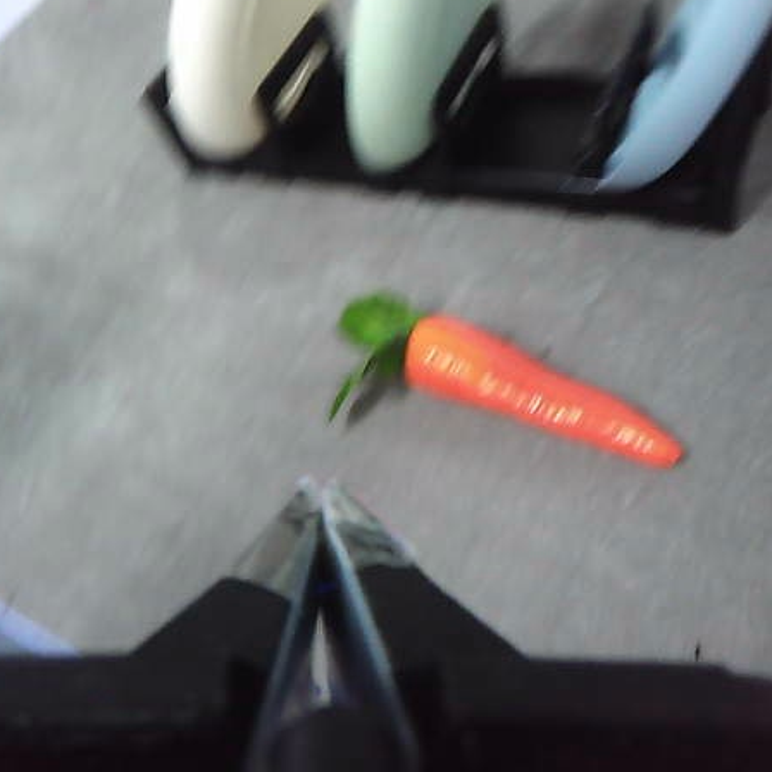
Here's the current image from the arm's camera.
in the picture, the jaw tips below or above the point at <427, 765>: above
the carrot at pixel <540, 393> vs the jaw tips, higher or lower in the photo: higher
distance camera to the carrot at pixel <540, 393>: 0.382 m
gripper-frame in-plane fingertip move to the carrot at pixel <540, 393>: 0.108 m to the right, 0.083 m down
